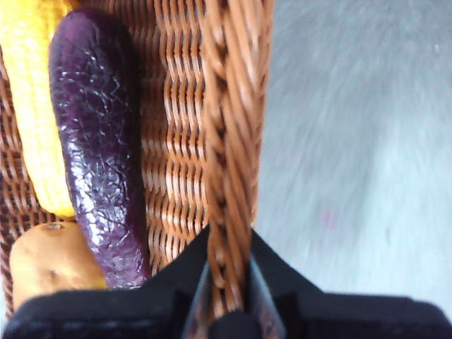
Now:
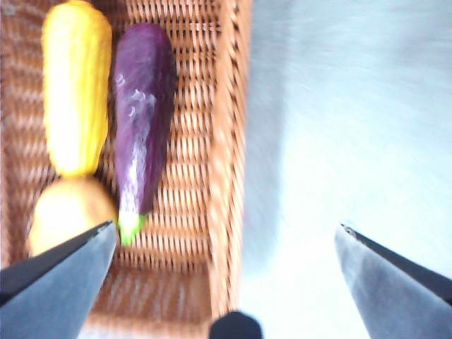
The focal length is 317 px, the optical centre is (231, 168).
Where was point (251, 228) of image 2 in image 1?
[339, 231]
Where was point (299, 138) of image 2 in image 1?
[420, 123]
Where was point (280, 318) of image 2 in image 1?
on the gripper
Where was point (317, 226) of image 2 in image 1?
[429, 237]
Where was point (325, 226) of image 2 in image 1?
[441, 238]
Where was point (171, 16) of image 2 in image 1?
out of view
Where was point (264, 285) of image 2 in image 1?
on the gripper
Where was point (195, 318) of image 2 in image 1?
on the gripper
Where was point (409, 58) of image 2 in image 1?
out of view
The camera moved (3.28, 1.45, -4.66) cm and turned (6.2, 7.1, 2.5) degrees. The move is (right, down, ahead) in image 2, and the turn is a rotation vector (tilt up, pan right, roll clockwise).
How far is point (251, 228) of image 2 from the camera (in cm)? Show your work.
Match in image 1: (339, 231)
Lens distortion: small
Without the rotation = (339, 231) rotated by (-6.2, -7.1, -2.5) degrees = (302, 261)
Shift in x = 302 - 251 = 51 px
Pixels from centre = 302 - 231 = 71 px
Depth = (focal length · move right - pixels from centre · move ahead) / shift = (317 · 3.28 - 71 · (-4.66)) / 51 = (1039.76 - (-330.86)) / 51 = 1370.62 / 51 = 26.9 cm
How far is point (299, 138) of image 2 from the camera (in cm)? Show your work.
Match in image 1: (420, 123)
Lens distortion: small
Without the rotation = (420, 123) rotated by (-6.2, -7.1, -2.5) degrees = (367, 153)
Shift in x = 367 - 299 = 68 px
Pixels from centre = 367 - 231 = 136 px
Depth = (focal length · move right - pixels from centre · move ahead) / shift = (317 · 3.28 - 136 · (-4.66)) / 68 = (1039.76 - (-633.76)) / 68 = 1673.52 / 68 = 24.6 cm
